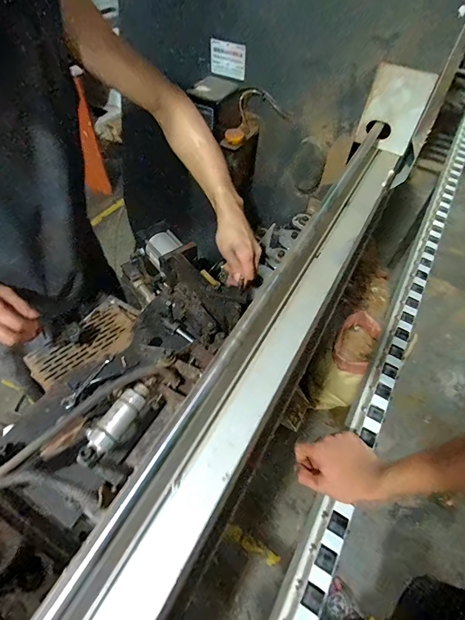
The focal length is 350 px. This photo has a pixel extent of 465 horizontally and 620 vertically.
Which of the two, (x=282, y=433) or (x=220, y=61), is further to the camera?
(x=282, y=433)

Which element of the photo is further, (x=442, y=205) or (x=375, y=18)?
(x=442, y=205)

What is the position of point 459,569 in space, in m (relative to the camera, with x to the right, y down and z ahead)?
(0.776, 0.887, 1.195)

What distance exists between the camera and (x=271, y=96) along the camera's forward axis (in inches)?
28.84

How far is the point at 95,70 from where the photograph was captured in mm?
586

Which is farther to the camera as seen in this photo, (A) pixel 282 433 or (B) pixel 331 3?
(A) pixel 282 433

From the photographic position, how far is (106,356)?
662 mm

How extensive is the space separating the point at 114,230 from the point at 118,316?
5.286 feet

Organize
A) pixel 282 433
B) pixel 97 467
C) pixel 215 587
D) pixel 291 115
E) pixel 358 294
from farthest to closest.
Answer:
pixel 358 294 → pixel 282 433 → pixel 215 587 → pixel 291 115 → pixel 97 467

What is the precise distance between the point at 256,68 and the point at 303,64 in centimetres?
11.2

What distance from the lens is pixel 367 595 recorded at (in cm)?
118.5

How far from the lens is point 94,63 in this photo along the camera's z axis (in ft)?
1.899

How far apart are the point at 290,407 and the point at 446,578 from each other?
0.761 meters

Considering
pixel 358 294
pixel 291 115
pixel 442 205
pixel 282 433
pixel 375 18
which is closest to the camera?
pixel 375 18

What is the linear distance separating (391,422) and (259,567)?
78.8 cm

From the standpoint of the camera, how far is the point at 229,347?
353 mm

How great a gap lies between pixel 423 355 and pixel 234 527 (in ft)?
3.869

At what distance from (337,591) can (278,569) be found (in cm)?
19.5

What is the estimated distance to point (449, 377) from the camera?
1640 mm

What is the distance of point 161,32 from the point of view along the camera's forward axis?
769 mm

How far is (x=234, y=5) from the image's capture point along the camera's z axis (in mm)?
661

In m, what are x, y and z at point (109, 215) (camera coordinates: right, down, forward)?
(-0.783, -0.602, 2.233)

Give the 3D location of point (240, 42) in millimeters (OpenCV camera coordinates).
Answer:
(15, -539, 703)
